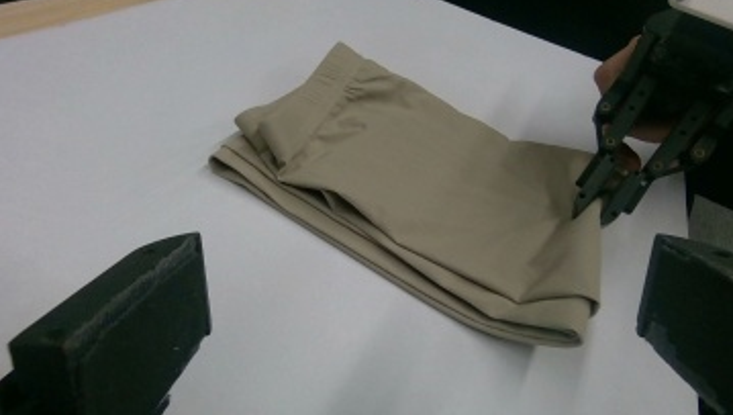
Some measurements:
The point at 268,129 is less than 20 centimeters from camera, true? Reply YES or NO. NO
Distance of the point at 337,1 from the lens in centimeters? I'd say 51.7 centimeters.
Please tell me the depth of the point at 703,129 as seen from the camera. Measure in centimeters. The depth is 24.6 centimeters.
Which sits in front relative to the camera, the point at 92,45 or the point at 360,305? The point at 360,305, by the look of it.
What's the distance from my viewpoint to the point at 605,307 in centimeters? Approximately 25.7 centimeters.
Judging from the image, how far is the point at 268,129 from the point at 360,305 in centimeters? Around 12.7 centimeters, point to point.
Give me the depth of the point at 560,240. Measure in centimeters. Depth: 26.2 centimeters.
